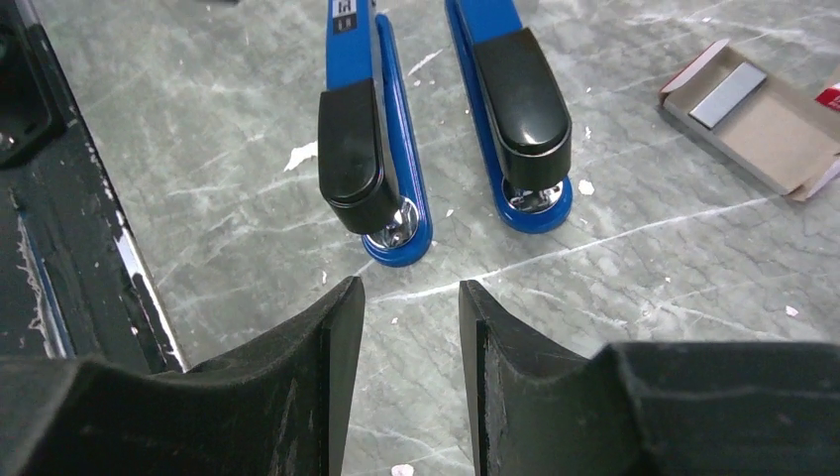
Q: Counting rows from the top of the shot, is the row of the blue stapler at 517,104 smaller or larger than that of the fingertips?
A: Smaller.
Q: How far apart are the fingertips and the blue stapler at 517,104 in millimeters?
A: ~79 mm.
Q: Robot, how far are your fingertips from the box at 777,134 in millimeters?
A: ~186 mm.
